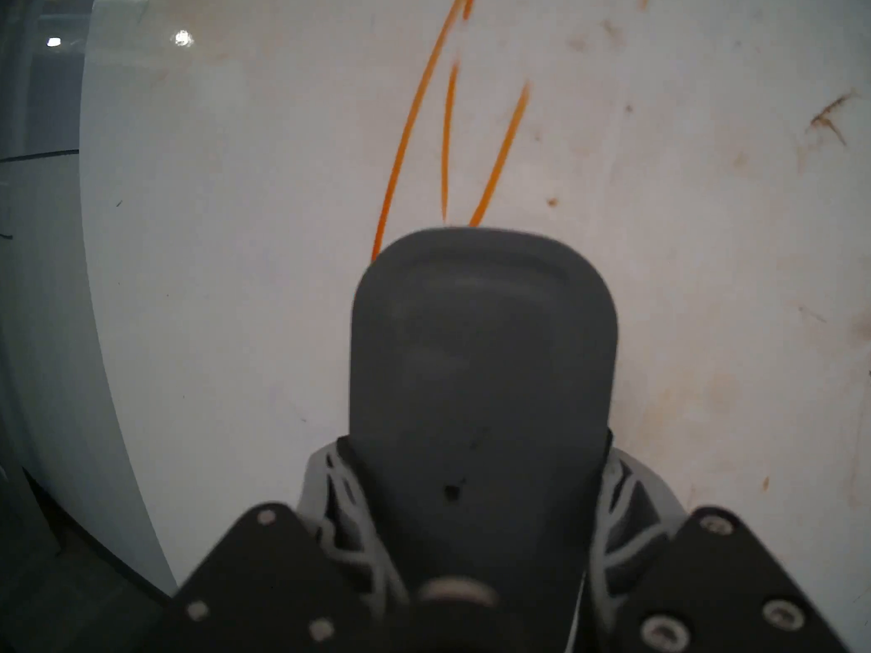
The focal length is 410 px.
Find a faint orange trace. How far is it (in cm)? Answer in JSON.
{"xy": [449, 100], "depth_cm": 10.0}
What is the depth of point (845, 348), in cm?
9.5
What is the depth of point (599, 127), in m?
0.09
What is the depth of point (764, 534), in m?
0.12
